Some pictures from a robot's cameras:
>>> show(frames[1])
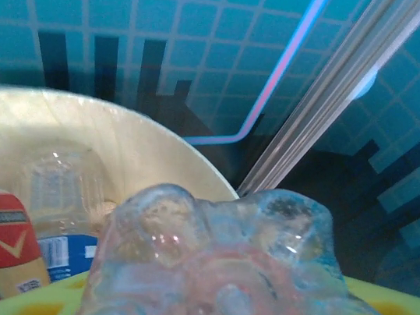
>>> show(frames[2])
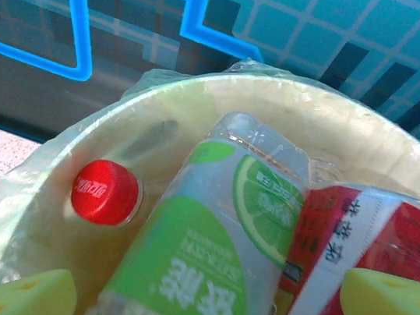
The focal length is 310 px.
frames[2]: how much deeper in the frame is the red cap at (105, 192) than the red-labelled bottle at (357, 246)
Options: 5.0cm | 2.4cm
2.4cm
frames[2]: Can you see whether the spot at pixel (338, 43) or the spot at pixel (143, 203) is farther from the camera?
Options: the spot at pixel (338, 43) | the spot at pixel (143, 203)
the spot at pixel (338, 43)
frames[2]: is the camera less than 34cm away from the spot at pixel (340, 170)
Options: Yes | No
Yes
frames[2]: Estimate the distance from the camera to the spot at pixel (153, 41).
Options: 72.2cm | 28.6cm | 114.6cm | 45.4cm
28.6cm
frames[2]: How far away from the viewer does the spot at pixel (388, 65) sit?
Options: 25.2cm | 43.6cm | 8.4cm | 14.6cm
25.2cm
